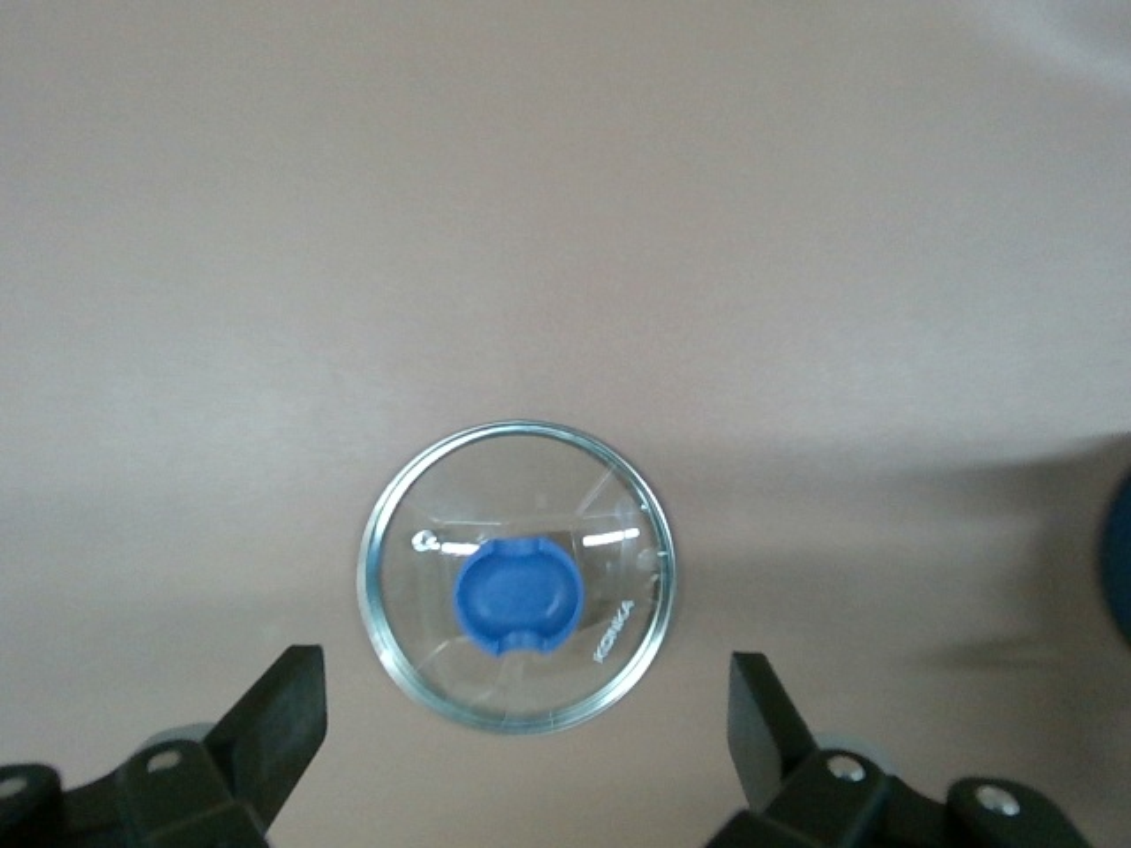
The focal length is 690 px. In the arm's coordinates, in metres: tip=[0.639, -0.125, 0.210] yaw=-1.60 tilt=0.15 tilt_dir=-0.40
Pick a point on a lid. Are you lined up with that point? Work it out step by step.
Lid: at (516, 566)
Where the gripper would land: (532, 578)
Gap right in the picture: about -0.007 m
Gap up in the picture: about 0.007 m
Picture right, in the arm's axes = (cos(yaw), sin(yaw)) = (cos(-1.60), sin(-1.60)) = (-0.029, -1.000)
Picture up, in the arm's axes = (-sin(yaw), cos(yaw)) = (1.000, -0.029)
Move = gap right * picture right + gap up * picture up = -0.007 * (-0.029, -1.000) + 0.007 * (1.000, -0.029) = (0.007, 0.007) m
Target = tip + move = (0.639, -0.125) + (0.007, 0.007) = (0.646, -0.118) m
Length of the move = sqrt(0.007^2 + 0.007^2) = 0.010 m
Lined up (within 0.02 m)? 0.010 < 0.02, so yes
